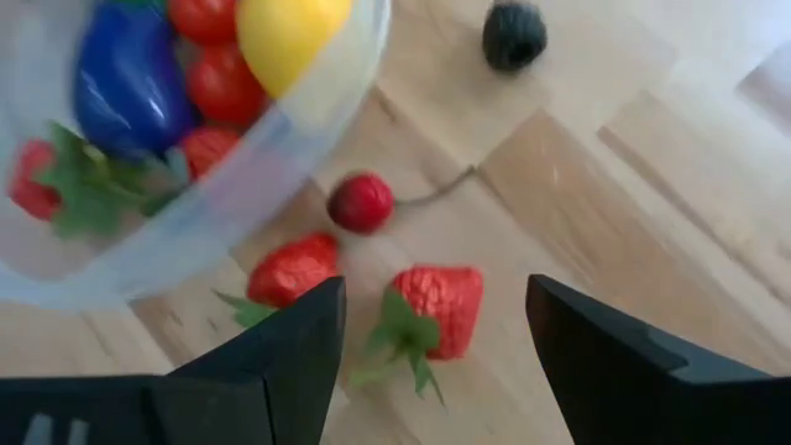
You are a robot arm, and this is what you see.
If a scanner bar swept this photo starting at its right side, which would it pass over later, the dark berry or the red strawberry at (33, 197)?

the red strawberry

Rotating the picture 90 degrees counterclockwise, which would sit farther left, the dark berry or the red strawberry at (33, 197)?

the dark berry

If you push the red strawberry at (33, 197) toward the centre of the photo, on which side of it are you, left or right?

left

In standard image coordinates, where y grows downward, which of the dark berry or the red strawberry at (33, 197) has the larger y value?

the red strawberry

